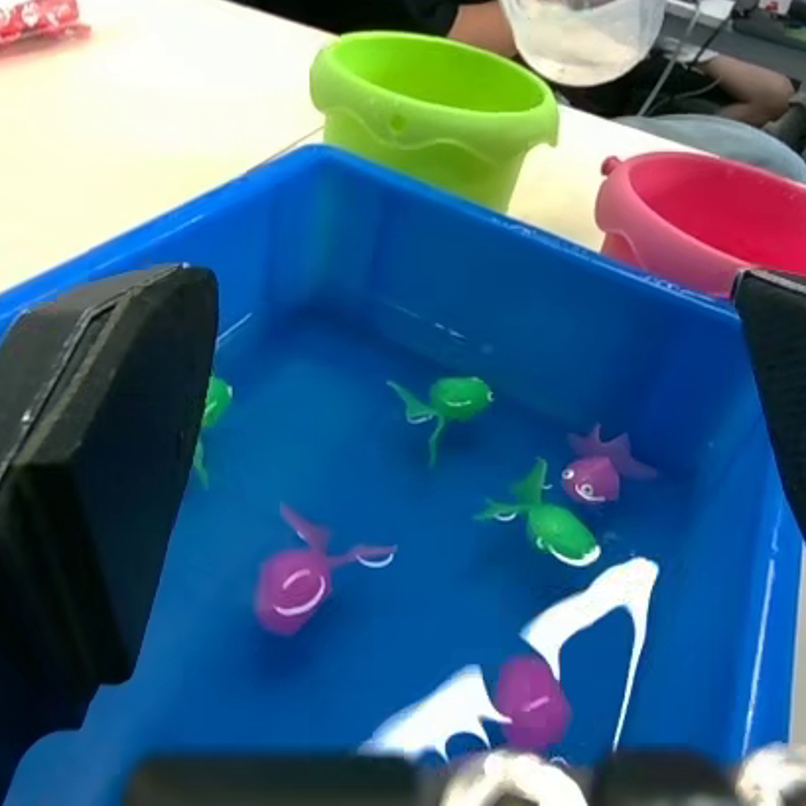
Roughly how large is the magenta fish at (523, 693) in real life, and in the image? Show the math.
True size ≈ 2.2 cm
Endpoints: (508, 662), (549, 745)
Apparent size = √((549 − 508)² + (745 − 662)²) = 93 px
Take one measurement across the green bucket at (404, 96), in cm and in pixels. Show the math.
True size ≈ 10.3 cm
Endpoints: (314, 61), (532, 147)
Apparent size = √((532 − 314)² + (147 − 61)²) = 234 px
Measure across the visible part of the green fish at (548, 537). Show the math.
True size ≈ 3.0 cm
Endpoints: (513, 493), (571, 565)
Apparent size = √((571 − 513)² + (565 − 493)²) = 92 px
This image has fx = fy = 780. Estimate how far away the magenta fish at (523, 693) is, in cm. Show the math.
Distance from the camera = focal length × true size ÷ apparent size = 780 × 2.2 ÷ 93 = 18.5 cm
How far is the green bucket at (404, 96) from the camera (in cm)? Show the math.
Distance from the camera = focal length × true size ÷ apparent size = 780 × 10.3 ÷ 234 = 34.3 cm
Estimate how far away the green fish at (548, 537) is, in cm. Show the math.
Distance from the camera = focal length × true size ÷ apparent size = 780 × 3.0 ÷ 92 = 25.4 cm
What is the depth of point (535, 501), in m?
0.251
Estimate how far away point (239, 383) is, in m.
0.277
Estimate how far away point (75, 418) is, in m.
0.060
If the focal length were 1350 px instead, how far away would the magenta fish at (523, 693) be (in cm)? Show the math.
Distance from the camera = focal length × true size ÷ apparent size = 1350 × 2.2 ÷ 93 = 31.9 cm
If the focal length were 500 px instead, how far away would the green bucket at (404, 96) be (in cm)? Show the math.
Distance from the camera = focal length × true size ÷ apparent size = 500 × 10.3 ÷ 234 = 22.0 cm
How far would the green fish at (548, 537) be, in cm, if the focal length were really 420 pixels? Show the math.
Distance from the camera = focal length × true size ÷ apparent size = 420 × 3.0 ÷ 92 = 13.7 cm
